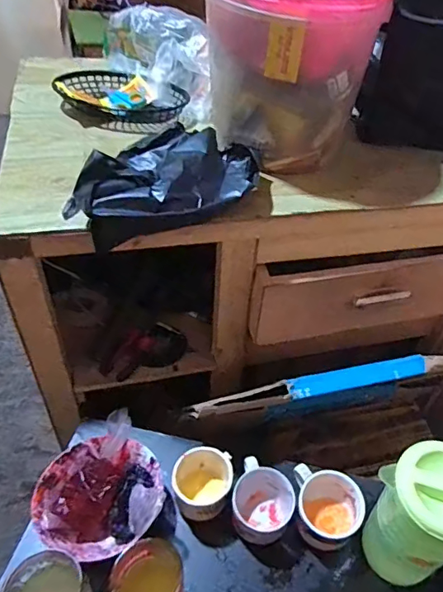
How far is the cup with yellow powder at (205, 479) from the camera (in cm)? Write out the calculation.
Edges: (202, 446), (202, 522)
Real span ≈ 10.4 cm
Span in pixels = 522 - 446 = 76 px
Focal length ≈ 500 px
Distance = focal length · real span / span in pixels = 500 · 10.4 / 76 = 68.4 cm
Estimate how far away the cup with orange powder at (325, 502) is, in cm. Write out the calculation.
Edges: (329, 469), (329, 551)
Real span ≈ 11.2 cm
Span in pixels = 551 - 469 = 82 px
Distance = focal length · real span / span in pixels = 500 · 11.2 / 82 = 68.3 cm
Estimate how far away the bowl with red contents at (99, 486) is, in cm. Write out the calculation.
Edges: (41, 540), (154, 456)
Real span ≈ 18.3 cm
Span in pixels = √((154 - 41)² + (540 - 456)²) = 141 px
Distance = focal length · real span / span in pixels = 500 · 18.3 / 141 = 64.9 cm
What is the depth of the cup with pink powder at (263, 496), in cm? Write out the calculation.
Edges: (254, 457), (254, 545)
Real span ≈ 11.9 cm
Span in pixels = 545 - 457 = 88 px
Distance = focal length · real span / span in pixels = 500 · 11.9 / 88 = 67.6 cm
